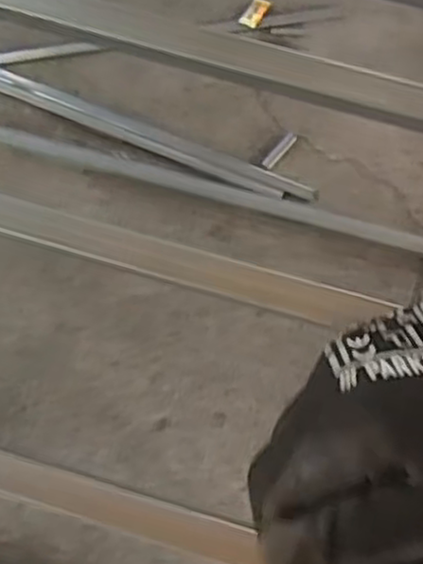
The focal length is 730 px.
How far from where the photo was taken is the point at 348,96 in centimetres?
37.9

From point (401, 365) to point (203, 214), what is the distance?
3.737ft

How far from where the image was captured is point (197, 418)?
126.1 cm

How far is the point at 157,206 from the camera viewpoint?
1.378m

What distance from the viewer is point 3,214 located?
0.380 metres

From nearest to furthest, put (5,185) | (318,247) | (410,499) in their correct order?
1. (410,499)
2. (318,247)
3. (5,185)

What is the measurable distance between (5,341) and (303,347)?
0.540 metres

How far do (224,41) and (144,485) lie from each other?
0.986 m

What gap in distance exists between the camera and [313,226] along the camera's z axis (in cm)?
131.4

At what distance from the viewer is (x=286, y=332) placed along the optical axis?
1.258 m

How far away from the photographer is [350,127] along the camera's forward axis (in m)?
1.356

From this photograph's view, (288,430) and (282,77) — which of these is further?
(282,77)

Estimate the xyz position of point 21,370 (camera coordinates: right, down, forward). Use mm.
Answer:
(-333, 157, 1345)

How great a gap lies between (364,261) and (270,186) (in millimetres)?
219

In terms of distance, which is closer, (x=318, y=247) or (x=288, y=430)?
(x=288, y=430)

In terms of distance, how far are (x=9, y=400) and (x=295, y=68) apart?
107.6 centimetres

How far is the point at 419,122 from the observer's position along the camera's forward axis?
374 millimetres

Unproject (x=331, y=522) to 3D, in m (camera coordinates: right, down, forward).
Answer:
(0.040, 0.079, 0.237)

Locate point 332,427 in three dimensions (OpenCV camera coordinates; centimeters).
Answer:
(3.9, 4.7, 23.3)

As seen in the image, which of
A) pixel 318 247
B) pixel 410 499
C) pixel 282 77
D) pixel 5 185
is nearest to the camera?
pixel 410 499

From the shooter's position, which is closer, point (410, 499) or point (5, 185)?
point (410, 499)

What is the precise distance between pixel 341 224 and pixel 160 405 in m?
0.447

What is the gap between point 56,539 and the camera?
4.194 feet
